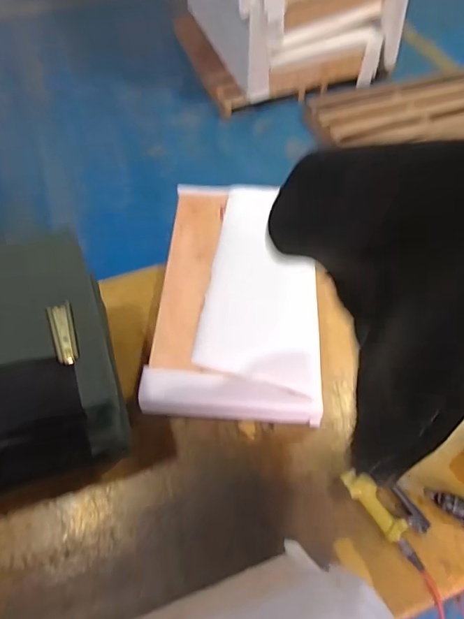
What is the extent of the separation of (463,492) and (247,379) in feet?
1.893

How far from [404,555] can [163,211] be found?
1983 millimetres

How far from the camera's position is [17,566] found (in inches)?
37.65

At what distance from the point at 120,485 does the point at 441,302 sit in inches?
33.38

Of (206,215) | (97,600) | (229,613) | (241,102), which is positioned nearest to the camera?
(229,613)

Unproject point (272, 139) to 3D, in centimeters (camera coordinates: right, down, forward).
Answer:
(24.0, -101.8, 268.1)

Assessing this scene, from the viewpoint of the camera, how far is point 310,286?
124.0 cm

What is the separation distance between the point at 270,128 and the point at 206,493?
2.273 m

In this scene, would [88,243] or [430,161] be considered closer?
[430,161]

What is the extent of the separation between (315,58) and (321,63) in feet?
0.170

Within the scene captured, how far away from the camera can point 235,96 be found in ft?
8.853

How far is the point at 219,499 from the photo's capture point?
3.368 feet

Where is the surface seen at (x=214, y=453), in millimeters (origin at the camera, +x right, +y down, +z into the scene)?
(-43, 347, 1083)

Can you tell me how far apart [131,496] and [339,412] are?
0.548 metres

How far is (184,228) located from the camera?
1.367 meters

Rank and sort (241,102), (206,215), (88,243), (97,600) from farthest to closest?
(241,102), (88,243), (206,215), (97,600)

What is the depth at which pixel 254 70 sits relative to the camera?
8.186 ft

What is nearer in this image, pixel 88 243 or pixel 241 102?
pixel 88 243

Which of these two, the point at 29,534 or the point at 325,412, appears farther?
the point at 325,412

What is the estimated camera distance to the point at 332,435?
1.117m

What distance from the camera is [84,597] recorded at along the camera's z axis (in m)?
0.933

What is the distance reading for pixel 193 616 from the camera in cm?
81.2

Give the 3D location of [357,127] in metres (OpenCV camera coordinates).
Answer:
(0.691, -1.002, 2.467)
